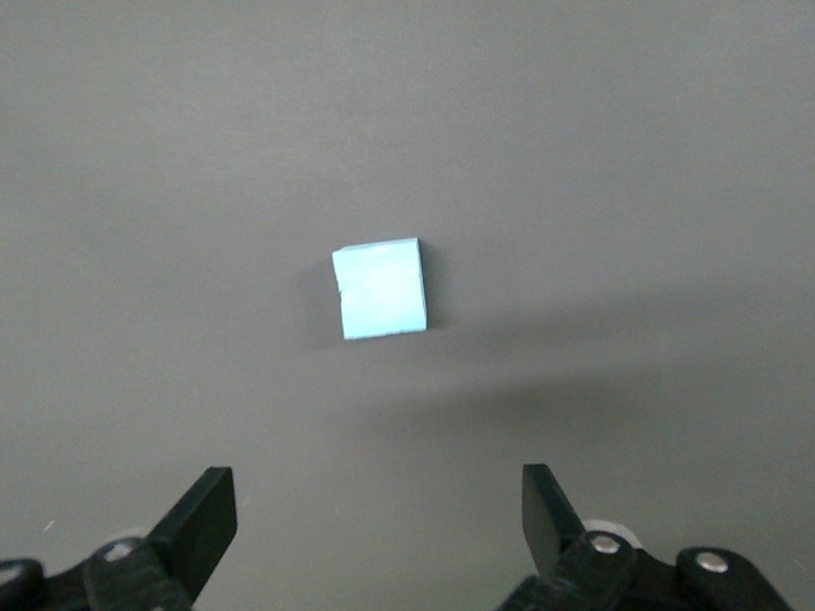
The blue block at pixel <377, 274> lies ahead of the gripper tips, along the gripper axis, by 180 mm.
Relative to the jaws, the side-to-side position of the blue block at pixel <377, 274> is 13 mm to the left.
